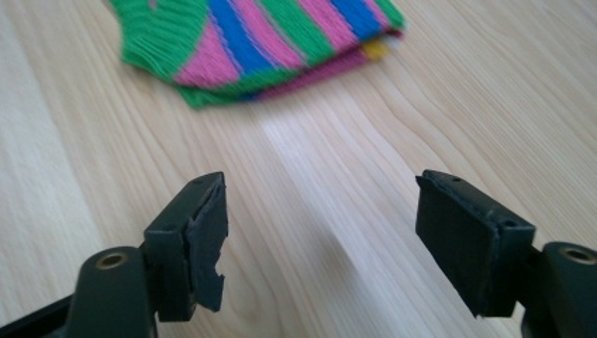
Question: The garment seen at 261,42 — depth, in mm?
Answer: Approx. 154 millimetres.

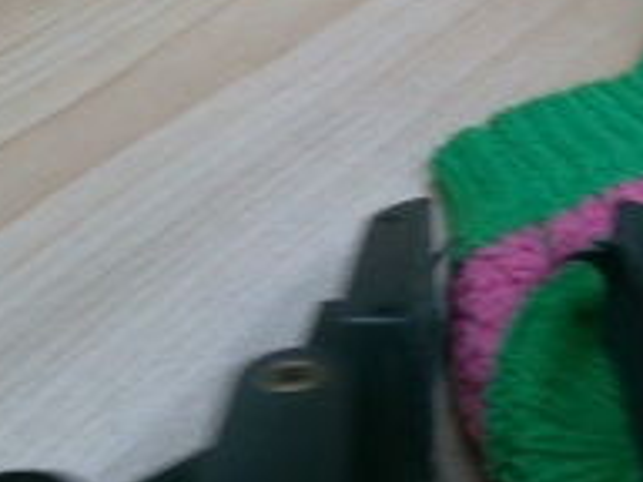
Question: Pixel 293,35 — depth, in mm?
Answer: Approx. 140 millimetres.

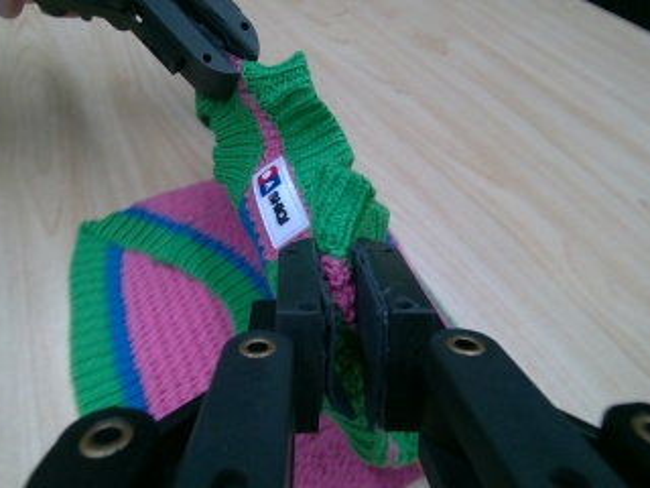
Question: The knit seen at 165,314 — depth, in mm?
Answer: Approx. 183 millimetres.

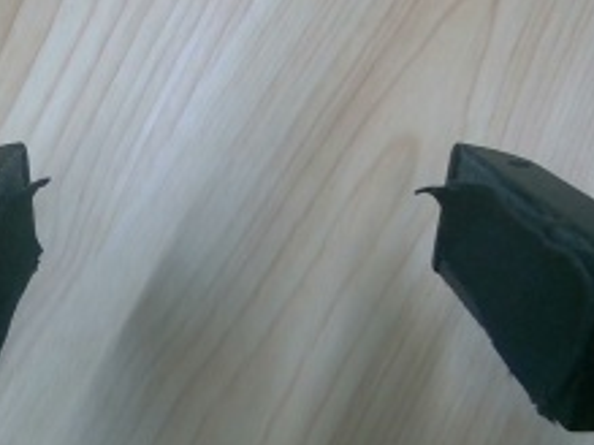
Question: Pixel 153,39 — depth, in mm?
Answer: Approx. 145 millimetres.

